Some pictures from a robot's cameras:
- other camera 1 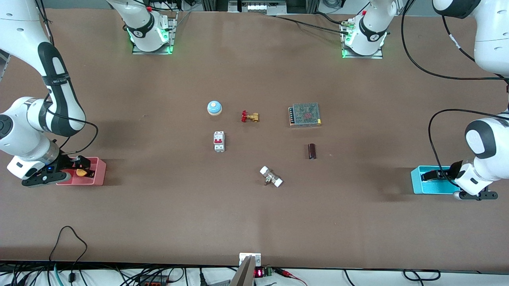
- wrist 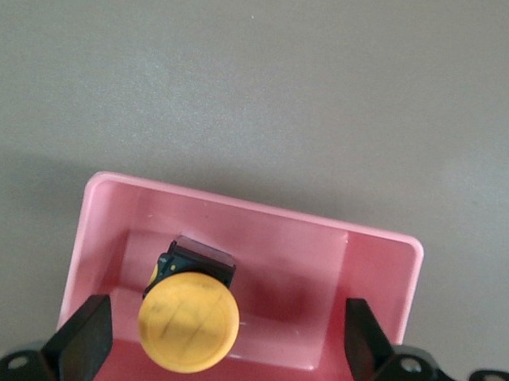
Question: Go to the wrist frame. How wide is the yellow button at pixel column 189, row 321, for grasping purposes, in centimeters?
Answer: 3.7 cm

